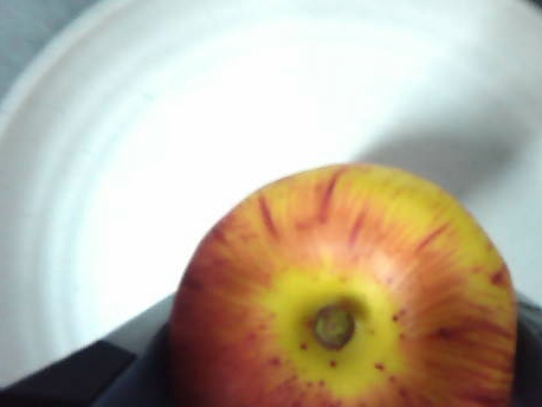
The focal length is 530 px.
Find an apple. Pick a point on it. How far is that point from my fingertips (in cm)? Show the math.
Where the fingertips would meet: pixel (345, 290), depth ~ 13.4 cm
Apple: pixel (344, 301), depth ~ 9.2 cm
Forward = object depth - fingertip depth = 9.2 - 13.4 = -4.2 cm
Right of the fingertips ~ 0.0 cm
Down from the fingertips ~ -0.6 cm
Straight-line distance = sqrt(forward**2 + right**2 + down**2) = sqrt((-4.2)**2 + 0.0**2 + (-0.6)**2) = 4.2 cm
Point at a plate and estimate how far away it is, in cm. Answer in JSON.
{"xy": [250, 64], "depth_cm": 15.7}
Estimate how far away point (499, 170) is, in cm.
15.6
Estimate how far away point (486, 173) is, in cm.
15.8
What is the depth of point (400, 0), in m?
0.14
